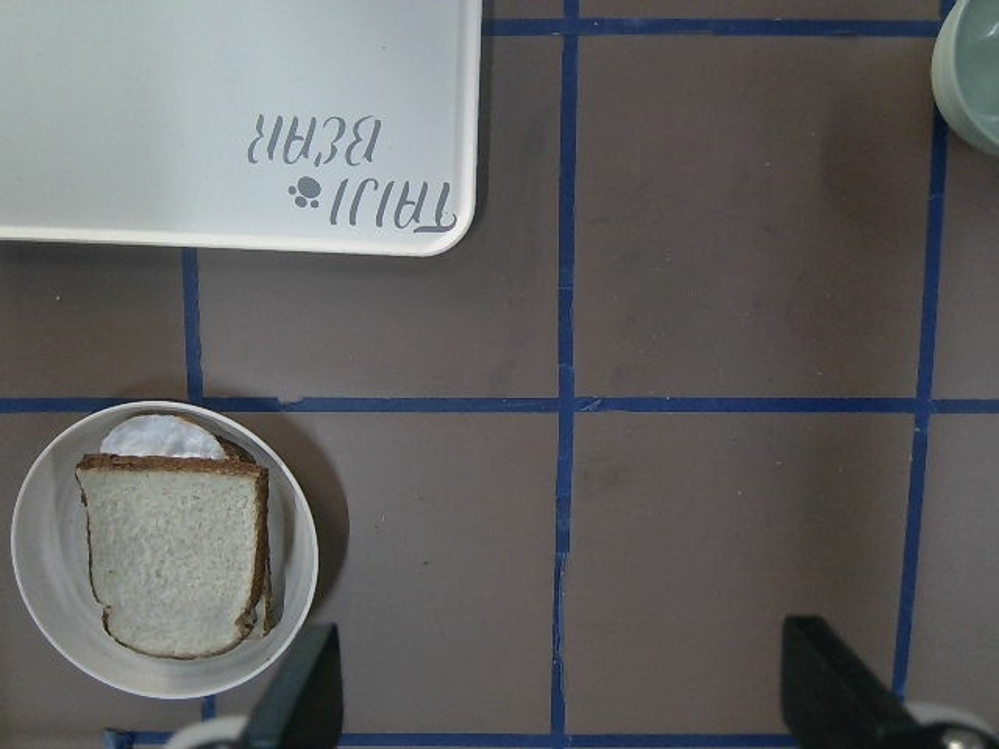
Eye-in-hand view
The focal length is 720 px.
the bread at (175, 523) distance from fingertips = 14 inches
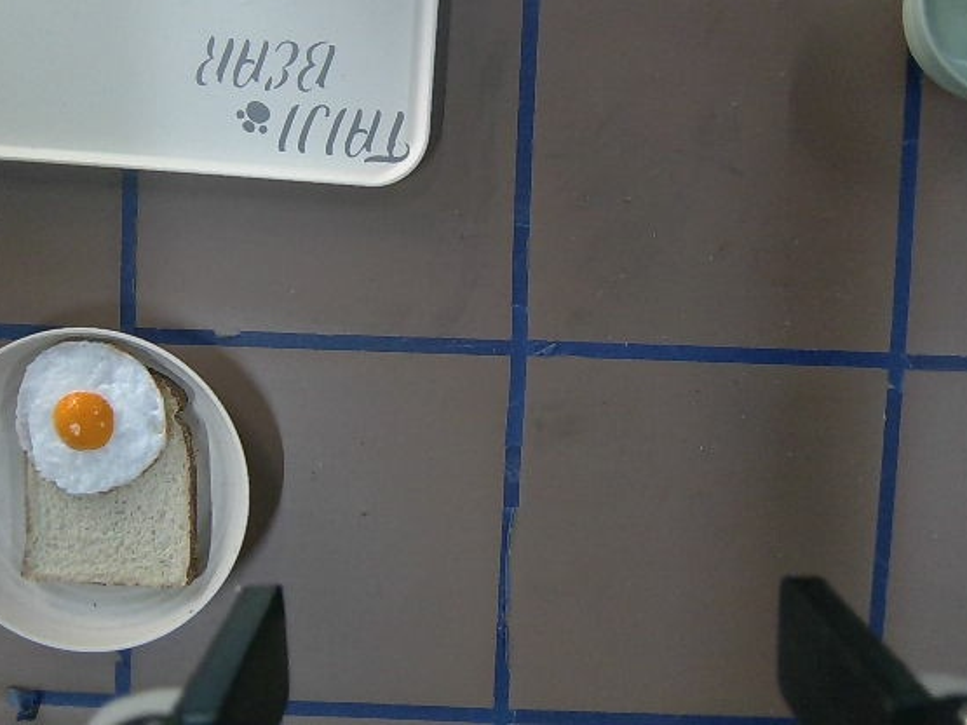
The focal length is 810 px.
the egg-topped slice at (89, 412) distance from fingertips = 16 inches
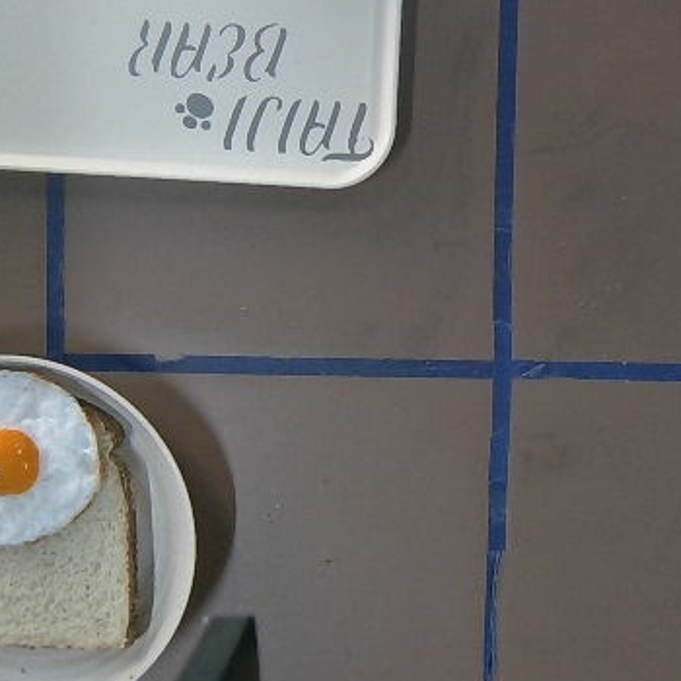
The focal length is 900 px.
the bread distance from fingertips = 16 inches
